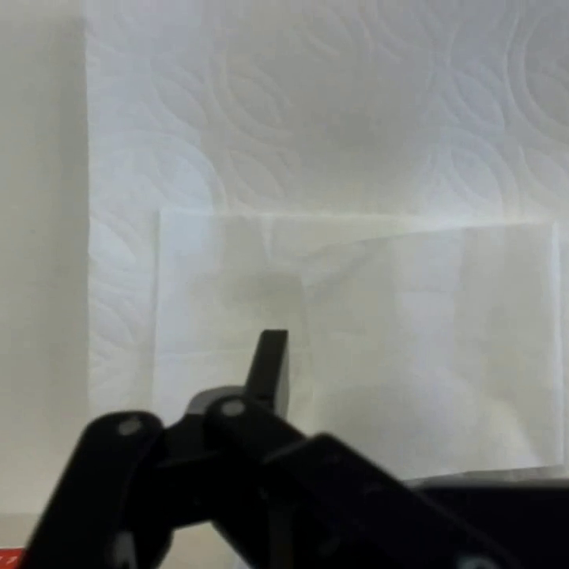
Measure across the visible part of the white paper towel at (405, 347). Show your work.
Physical size ≈ 14.5 cm
Edges: (157, 338), (560, 354)
Apparent size = √((560 - 157)² + (354 - 338)²) = 403 px
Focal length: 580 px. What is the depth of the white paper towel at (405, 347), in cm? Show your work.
Distance = focal length × physical size / apparent size = 580 × 14.5 / 403 = 20.9 cm
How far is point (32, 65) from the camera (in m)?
0.21
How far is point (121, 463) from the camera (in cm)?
9.7
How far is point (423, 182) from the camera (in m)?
0.21
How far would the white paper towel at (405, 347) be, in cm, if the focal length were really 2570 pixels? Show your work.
Distance = focal length × physical size / apparent size = 2570 × 14.5 / 403 = 92.5 cm
